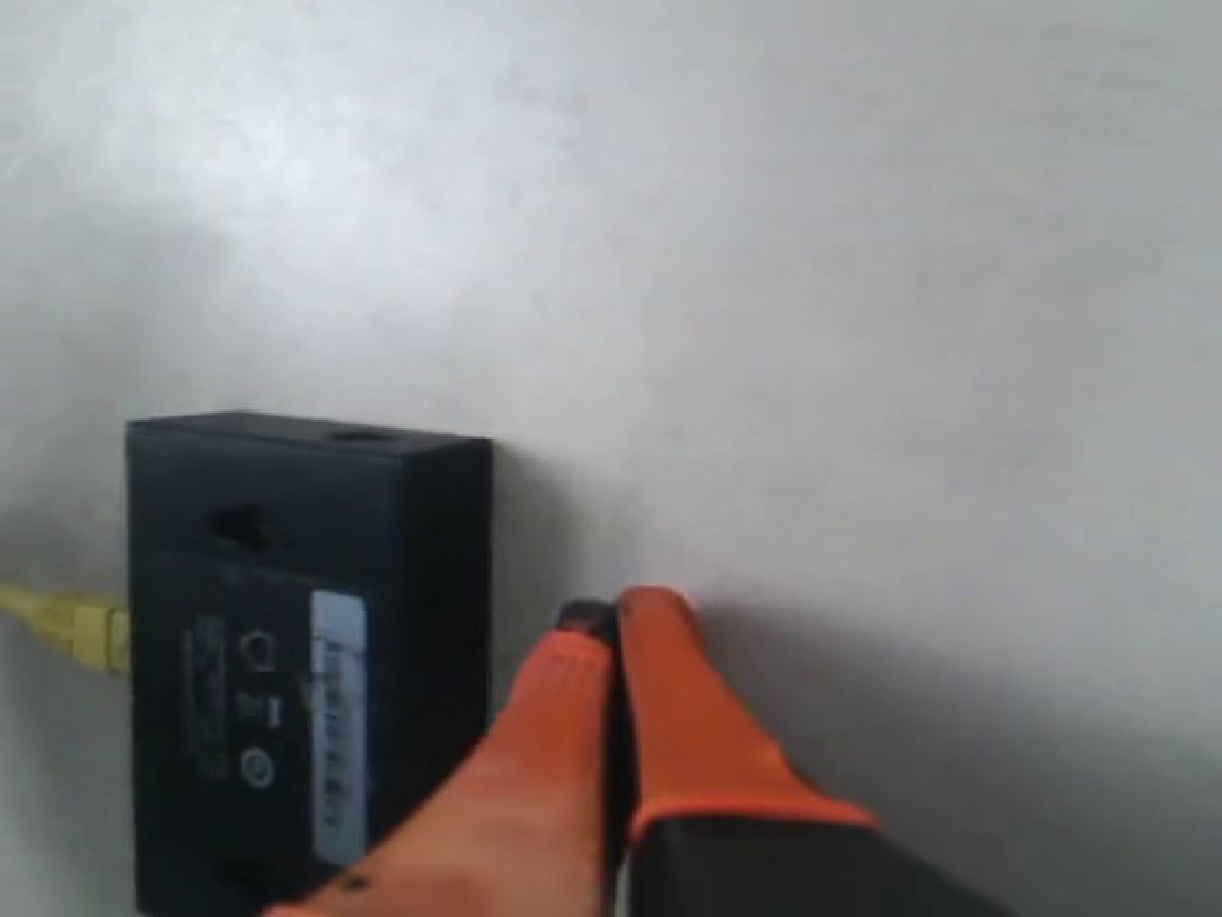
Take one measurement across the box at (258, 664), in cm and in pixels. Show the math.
Real span ~ 5.1 cm
Edge pixels: (130, 664), (489, 664)
Span in the image = 489 - 130 = 359 px
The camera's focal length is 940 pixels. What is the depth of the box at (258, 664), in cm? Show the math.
Depth = focal length * real span / span in the image = 940 * 5.1 / 359 = 13.4 cm
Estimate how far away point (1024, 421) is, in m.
0.111
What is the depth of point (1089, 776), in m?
0.111
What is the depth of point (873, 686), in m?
0.120
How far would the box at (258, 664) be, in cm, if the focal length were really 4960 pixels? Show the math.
Depth = focal length * real span / span in the image = 4960 * 5.1 / 359 = 70.5 cm
